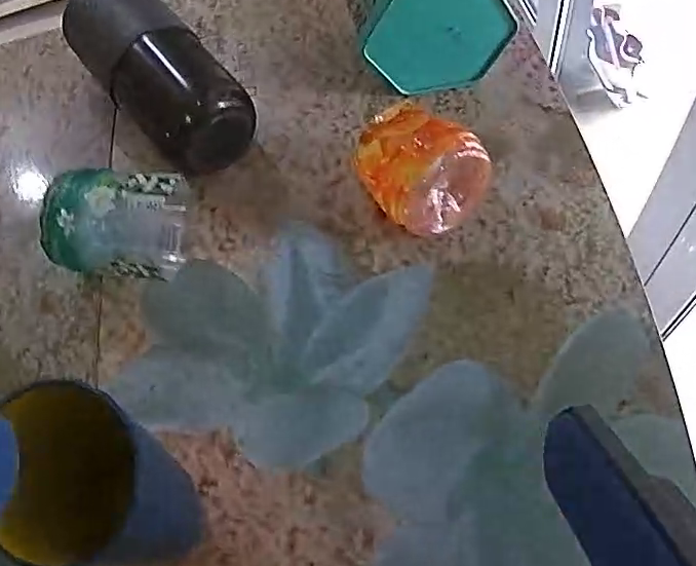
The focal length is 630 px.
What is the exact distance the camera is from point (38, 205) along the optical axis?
0.401 meters

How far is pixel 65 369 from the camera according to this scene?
344mm

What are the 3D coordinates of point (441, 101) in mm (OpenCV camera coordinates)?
(65, -122, 414)

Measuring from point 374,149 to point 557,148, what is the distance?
134 mm

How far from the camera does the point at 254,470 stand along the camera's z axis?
312 millimetres

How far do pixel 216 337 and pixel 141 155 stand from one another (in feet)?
0.496

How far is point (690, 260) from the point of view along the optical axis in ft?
2.592

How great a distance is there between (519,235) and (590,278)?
0.162 ft

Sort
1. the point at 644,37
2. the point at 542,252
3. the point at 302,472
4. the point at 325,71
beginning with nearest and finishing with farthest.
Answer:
the point at 302,472
the point at 542,252
the point at 325,71
the point at 644,37

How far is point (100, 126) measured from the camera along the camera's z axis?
1.409 ft

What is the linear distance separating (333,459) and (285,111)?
23.5 centimetres

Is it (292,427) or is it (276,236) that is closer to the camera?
(292,427)

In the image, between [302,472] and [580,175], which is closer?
[302,472]

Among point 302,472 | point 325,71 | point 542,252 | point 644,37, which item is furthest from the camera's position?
point 644,37

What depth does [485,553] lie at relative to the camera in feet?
0.935

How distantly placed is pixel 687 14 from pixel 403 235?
1467 mm

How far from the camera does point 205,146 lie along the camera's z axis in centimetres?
36.3

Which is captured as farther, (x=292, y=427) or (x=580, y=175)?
(x=580, y=175)

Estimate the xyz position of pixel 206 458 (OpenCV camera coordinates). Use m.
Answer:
(-0.072, 0.093, 0.316)

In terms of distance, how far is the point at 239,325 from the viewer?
350 millimetres

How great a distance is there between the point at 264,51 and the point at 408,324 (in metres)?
0.242

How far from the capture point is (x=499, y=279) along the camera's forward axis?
35.1cm

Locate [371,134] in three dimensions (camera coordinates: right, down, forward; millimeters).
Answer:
(13, -82, 342)
